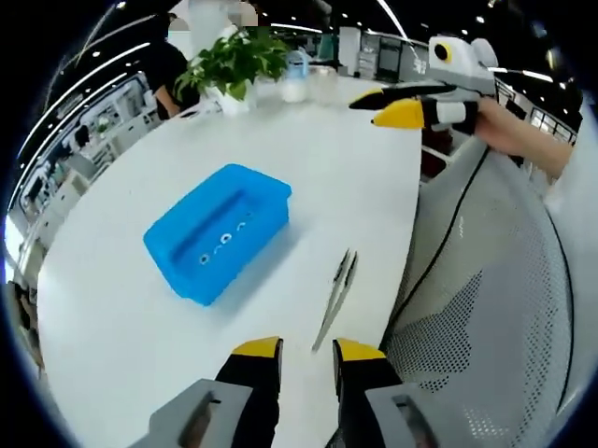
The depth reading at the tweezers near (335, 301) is 0.20 m.
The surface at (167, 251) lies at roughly 0.22 m from the camera.
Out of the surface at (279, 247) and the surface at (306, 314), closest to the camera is the surface at (306, 314).
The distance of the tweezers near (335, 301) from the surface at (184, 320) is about 0.18 m.
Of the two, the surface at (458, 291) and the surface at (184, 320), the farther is the surface at (184, 320).
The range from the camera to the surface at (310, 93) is 0.58 m.
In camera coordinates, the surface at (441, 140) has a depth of 0.72 m.
